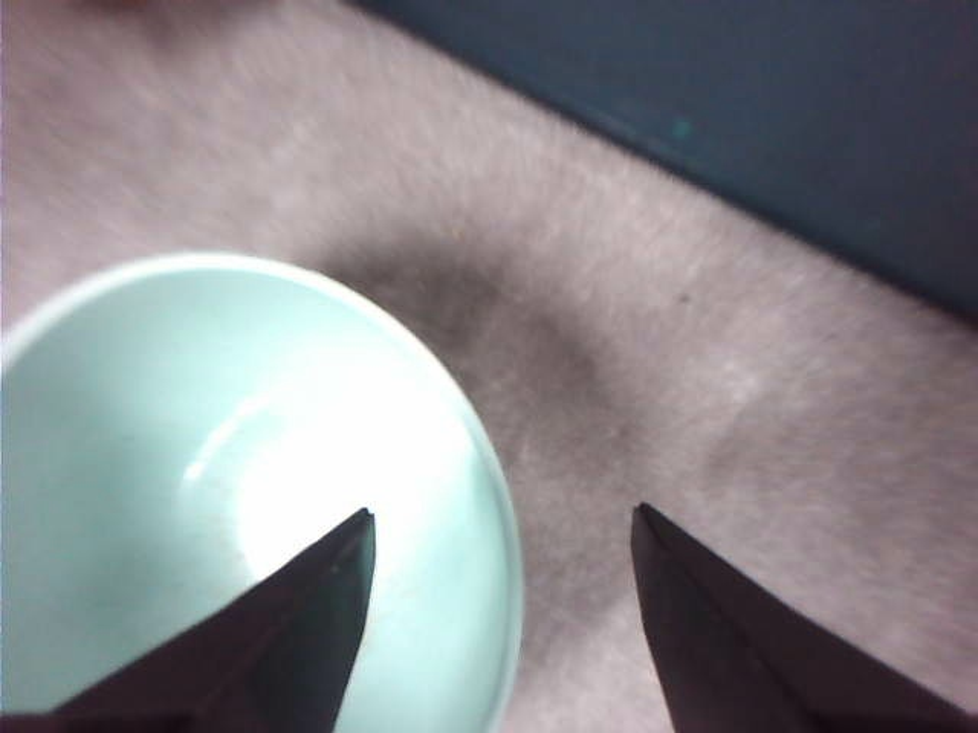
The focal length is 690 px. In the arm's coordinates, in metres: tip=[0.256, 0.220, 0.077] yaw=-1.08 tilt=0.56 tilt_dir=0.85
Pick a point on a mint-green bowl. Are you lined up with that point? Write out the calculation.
Mint-green bowl: pixel (208, 405)
Where the gripper would land: (547, 513)
Offset right in the image ≈ -0.079 m
Offset up in the image ≈ 0.025 m
Image right, in the arm's axes = (cos(yaw), sin(yaw)) = (cos(-1.08), sin(-1.08)) = (0.471, -0.882)
Image up, in the arm's axes = (-sin(yaw), cos(yaw)) = (0.882, 0.471)
Move = offset right × image right + offset up × image up = -0.079 × (0.471, -0.882) + 0.025 × (0.882, 0.471) = (-0.015, 0.081) m
Goal = tip + move = (0.256, 0.220) + (-0.015, 0.081) = (0.241, 0.301) m
Distance to move = √((-0.015)² + 0.081²) = 0.082 m
Lined up (within 0.02 m)? 0.082 ≥ 0.02, so no
